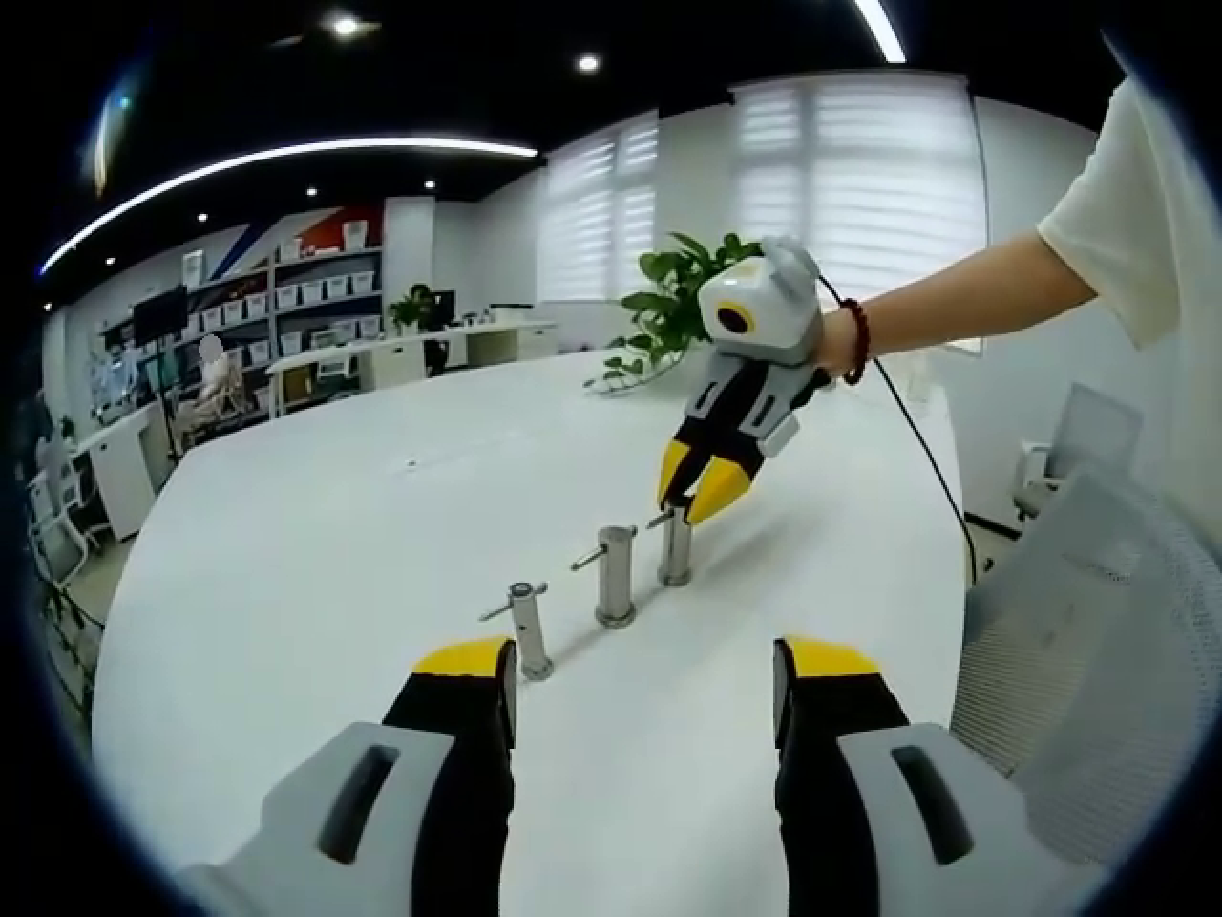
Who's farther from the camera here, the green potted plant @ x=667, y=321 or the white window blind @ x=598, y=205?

The white window blind

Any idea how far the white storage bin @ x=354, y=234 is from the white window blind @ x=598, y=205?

Around 306.1 centimetres

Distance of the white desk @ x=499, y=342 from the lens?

Around 329.4 centimetres

